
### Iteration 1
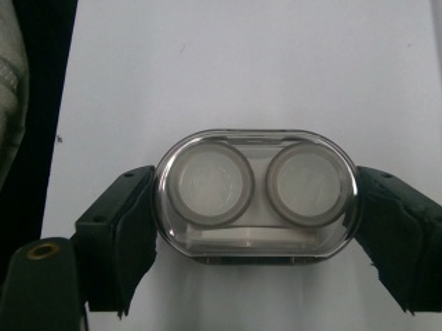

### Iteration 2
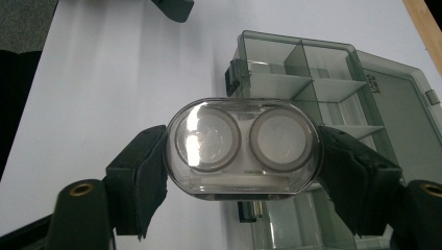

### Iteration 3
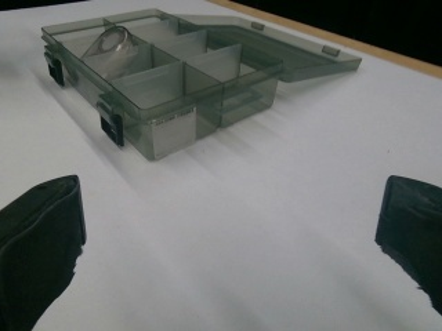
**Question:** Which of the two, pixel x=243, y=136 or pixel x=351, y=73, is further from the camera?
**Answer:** Pixel x=351, y=73, it's more distant.

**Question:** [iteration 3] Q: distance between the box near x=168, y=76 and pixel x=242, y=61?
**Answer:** About 7.9 centimeters.

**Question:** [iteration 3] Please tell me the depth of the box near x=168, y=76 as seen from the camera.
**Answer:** 22.9 centimeters, roughly.

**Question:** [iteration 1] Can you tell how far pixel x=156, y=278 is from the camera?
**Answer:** Around 11.4 centimeters.

